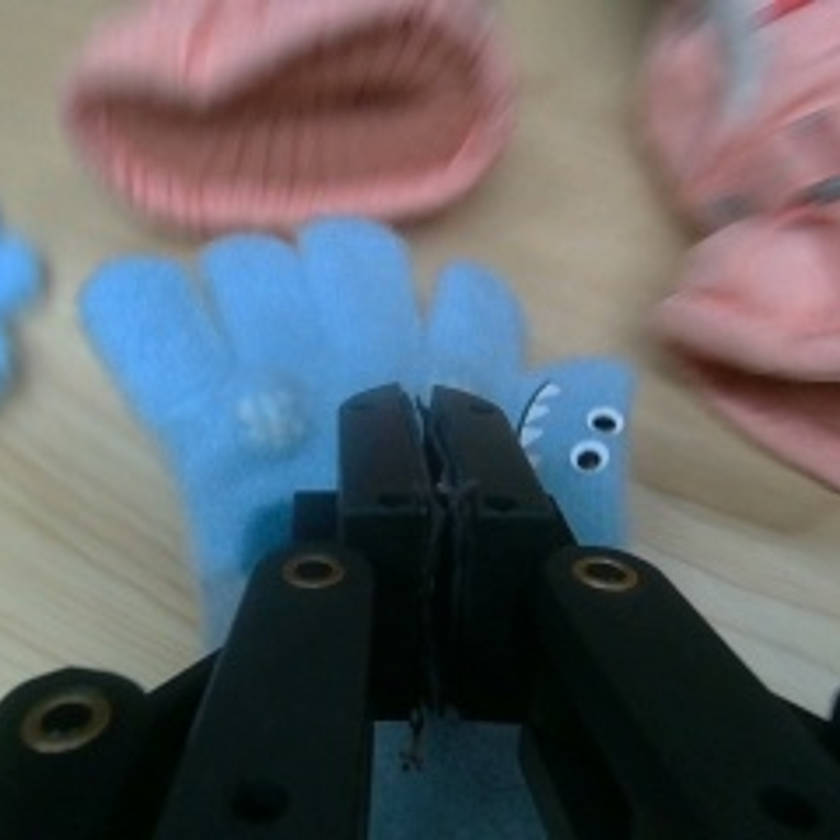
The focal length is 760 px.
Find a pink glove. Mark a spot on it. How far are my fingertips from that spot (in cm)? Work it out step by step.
Where the fingertips would meet: at (397, 477), depth ≈ 11.2 cm
Pink glove: at (264, 113), depth ≈ 16.5 cm
Forward = object depth − fingertip depth = 16.5 − 11.2 = 5.3 cm
Right of the fingertips ≈ -2.5 cm
Down from the fingertips ≈ -7.5 cm
Straight-line distance = √(forward² + right² + down²) = √(5.3² + (-2.5)² + (-7.5)²) = 9.5 cm
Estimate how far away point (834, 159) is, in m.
0.140
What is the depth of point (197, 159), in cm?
17.1
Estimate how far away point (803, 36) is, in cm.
15.8
